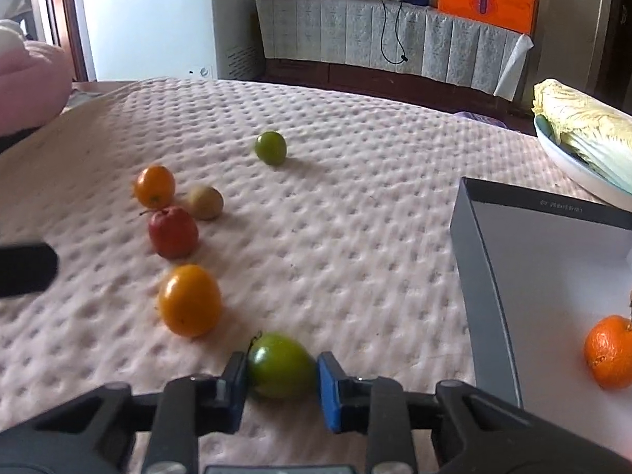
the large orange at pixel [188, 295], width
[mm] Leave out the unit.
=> 31
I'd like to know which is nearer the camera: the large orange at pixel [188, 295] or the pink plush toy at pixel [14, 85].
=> large orange
